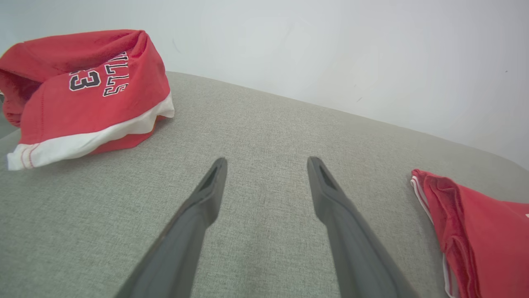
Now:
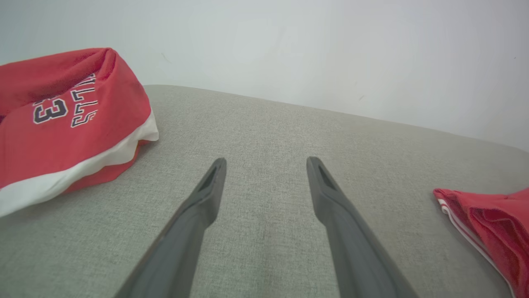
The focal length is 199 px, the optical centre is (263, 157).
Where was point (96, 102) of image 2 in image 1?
[127, 76]
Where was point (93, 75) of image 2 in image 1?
[125, 53]
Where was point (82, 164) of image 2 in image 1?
[111, 128]
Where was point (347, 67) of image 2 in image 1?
[348, 69]
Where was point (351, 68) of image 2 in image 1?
[351, 70]
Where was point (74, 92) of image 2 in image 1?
[107, 66]
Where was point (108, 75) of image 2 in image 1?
[140, 53]
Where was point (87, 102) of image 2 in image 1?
[118, 75]
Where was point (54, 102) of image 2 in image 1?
[89, 73]
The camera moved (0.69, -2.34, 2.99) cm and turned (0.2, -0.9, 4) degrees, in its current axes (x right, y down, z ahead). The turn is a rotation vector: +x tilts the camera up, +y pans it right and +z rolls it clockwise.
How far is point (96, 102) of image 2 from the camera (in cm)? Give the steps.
In image 1: (127, 76)
Lens distortion: small
Corrected for the turn = (127, 76) rotated by (-0.2, 0.9, -4) degrees = (127, 87)
Disparity in x = 127 - 96 = 31 px
Pixels from centre = 127 - 263 = -136 px
Depth = (focal length · move right - pixels from centre · move ahead) / disparity = (199 · 0.69 - (-136) · 2.99) / 31 = (137.31 - (-406.64)) / 31 = 543.95 / 31 = 17.5 cm
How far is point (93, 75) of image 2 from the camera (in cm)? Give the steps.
In image 1: (125, 53)
Lens distortion: too large to triangulate
Depth ≈ 17.7 cm
